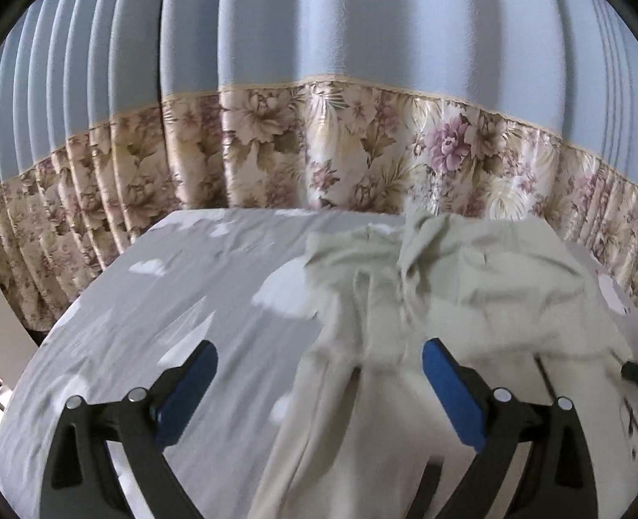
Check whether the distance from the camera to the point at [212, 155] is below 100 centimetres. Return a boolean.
true

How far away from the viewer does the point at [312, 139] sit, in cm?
~43.6 centimetres

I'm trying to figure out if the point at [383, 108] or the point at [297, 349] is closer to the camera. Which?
the point at [297, 349]

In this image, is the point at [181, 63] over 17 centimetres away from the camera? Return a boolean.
true

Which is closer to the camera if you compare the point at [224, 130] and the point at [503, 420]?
the point at [503, 420]

